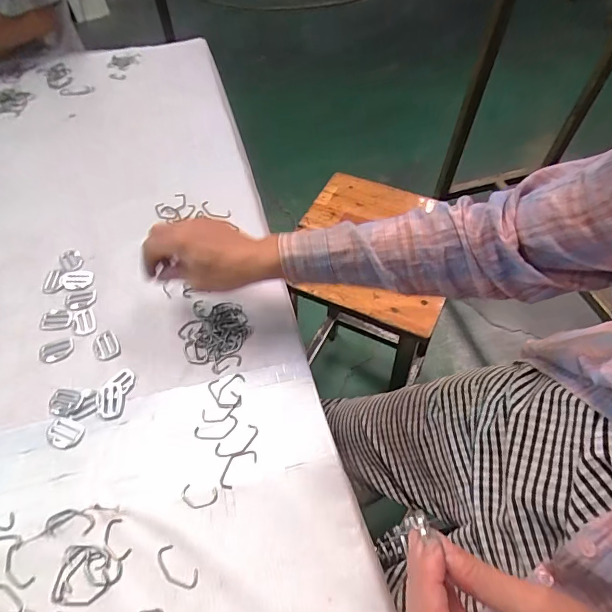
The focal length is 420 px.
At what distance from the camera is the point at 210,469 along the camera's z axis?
0.38 m

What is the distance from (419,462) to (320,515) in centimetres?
20.8

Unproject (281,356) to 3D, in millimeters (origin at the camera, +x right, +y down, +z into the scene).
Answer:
(-26, 53, 438)

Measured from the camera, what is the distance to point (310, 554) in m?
0.34

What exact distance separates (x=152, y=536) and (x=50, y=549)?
0.270 ft

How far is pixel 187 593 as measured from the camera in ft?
1.06

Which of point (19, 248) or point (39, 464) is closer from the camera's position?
point (39, 464)

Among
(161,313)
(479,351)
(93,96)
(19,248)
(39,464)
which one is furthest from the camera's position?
(479,351)

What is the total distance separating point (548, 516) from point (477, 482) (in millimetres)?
83

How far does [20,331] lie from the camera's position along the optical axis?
46.2 cm

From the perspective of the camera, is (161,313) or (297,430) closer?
(297,430)

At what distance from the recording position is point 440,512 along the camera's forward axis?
0.49 metres

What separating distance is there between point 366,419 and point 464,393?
15.8 cm

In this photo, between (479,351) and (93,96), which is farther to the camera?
(479,351)

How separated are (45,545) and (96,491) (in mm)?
52

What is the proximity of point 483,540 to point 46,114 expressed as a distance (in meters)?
0.87

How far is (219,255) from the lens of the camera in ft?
1.25

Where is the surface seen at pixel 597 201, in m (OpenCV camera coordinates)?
(0.191, -0.069, 0.273)

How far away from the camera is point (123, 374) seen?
1.394 ft

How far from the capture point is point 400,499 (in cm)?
54.4

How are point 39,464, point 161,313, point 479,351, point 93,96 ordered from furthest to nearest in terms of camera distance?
point 479,351 → point 93,96 → point 161,313 → point 39,464

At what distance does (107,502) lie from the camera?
0.36 m

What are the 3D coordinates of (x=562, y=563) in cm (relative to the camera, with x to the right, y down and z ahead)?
(18.9, 18.9, 30.5)
